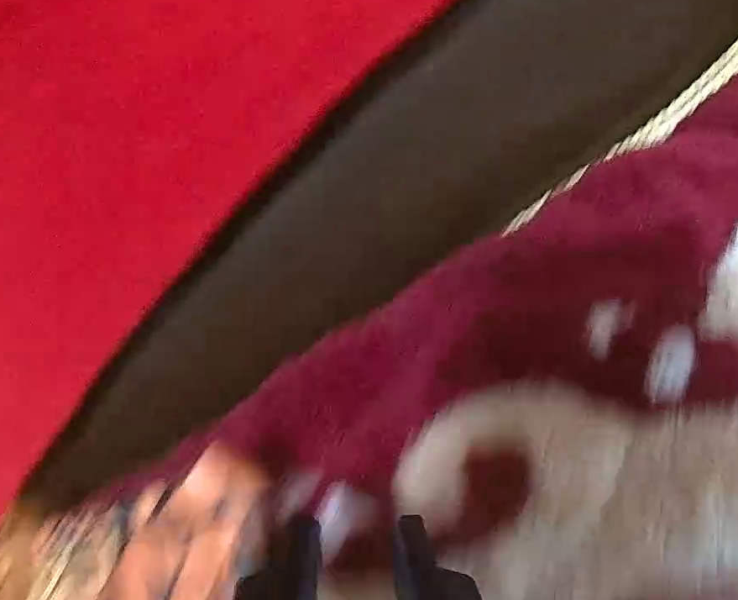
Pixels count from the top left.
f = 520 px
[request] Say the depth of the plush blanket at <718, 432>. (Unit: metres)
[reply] 0.104 m
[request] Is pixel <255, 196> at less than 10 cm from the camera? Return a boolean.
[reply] false
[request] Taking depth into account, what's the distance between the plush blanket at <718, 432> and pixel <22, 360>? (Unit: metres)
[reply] 0.293 m
